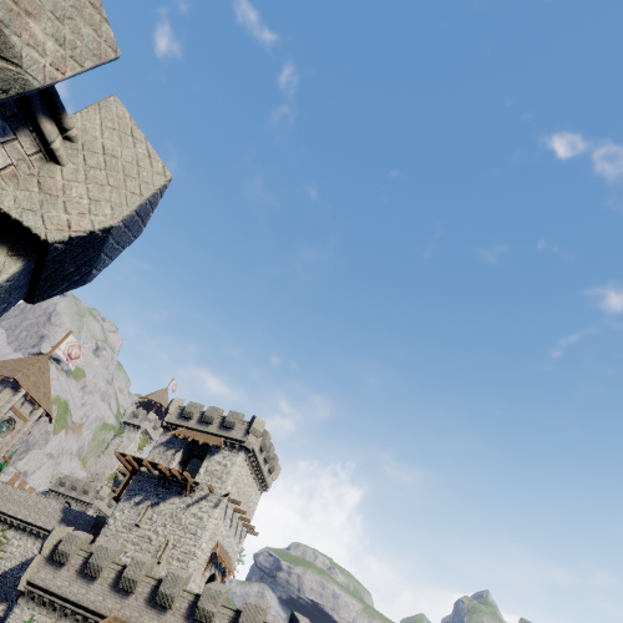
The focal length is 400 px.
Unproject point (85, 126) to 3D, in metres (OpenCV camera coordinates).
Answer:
(-2.61, -2.14, 4.40)

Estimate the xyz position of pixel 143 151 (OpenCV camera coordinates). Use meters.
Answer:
(-2.09, -2.00, 4.77)

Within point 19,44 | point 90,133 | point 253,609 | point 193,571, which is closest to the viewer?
point 19,44

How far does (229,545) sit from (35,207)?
146 feet

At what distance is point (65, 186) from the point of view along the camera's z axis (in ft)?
13.0

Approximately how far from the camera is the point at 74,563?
30.1 metres

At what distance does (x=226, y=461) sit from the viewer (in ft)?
134

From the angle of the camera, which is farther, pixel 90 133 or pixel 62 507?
pixel 62 507

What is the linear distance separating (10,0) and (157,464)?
4186 centimetres

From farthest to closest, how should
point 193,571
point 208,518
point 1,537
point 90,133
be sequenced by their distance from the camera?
1. point 1,537
2. point 208,518
3. point 193,571
4. point 90,133

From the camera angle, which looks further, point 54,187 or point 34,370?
point 34,370

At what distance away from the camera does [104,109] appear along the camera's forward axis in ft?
15.3

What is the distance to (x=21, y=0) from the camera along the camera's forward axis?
2.99 metres

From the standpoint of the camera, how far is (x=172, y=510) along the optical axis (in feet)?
124

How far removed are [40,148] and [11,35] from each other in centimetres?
110

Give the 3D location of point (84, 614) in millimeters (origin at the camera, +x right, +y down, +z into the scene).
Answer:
(-15351, 20136, 27925)

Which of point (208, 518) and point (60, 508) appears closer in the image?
point (208, 518)

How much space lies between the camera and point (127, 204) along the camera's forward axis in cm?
432

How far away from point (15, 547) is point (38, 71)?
58.1 metres

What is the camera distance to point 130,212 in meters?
4.32

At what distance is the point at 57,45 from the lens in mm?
3331

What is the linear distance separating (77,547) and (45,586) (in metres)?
2.72

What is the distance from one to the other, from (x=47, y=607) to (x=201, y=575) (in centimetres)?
1151
